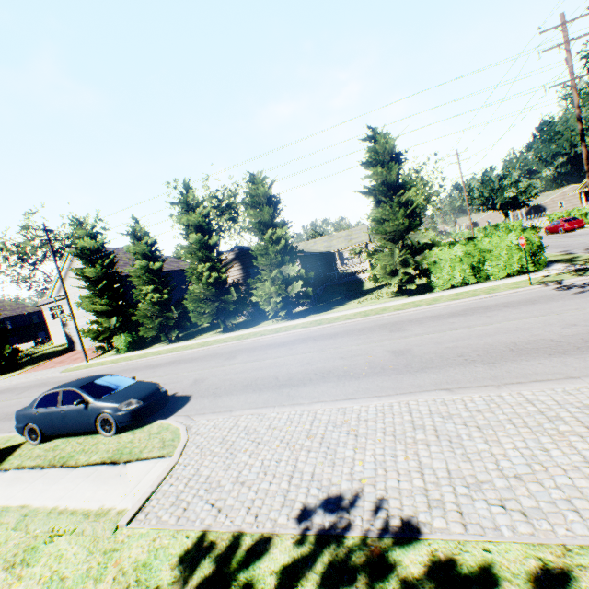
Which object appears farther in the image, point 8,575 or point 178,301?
point 178,301

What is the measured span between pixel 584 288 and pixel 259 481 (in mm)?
14049

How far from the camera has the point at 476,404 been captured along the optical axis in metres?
5.80

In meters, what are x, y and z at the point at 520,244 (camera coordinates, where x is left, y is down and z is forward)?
(-10.45, -2.32, 13.62)

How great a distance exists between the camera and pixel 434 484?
13.8 feet

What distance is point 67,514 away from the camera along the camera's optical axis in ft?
18.1

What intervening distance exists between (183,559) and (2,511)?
5100mm

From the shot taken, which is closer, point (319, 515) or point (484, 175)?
point (319, 515)

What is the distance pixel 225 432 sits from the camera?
7.23 meters

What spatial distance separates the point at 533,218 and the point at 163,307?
93292 mm

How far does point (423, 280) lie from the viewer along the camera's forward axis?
24547 millimetres

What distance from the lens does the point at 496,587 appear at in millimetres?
2889

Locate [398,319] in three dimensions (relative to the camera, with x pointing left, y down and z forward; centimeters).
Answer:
(-491, 120, 1396)

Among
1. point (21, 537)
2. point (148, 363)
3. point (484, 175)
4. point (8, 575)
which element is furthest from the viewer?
point (484, 175)

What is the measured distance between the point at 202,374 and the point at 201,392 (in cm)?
253

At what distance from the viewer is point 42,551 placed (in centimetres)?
488

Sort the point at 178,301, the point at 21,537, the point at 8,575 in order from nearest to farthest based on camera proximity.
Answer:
the point at 8,575, the point at 21,537, the point at 178,301

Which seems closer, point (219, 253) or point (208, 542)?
point (208, 542)

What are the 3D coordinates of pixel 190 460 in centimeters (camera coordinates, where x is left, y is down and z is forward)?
(223, 358, 634)

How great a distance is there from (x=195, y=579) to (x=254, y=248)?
58.5 feet

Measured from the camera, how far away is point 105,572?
417 cm

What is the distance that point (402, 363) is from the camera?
346 inches

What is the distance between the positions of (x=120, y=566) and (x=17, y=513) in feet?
11.9
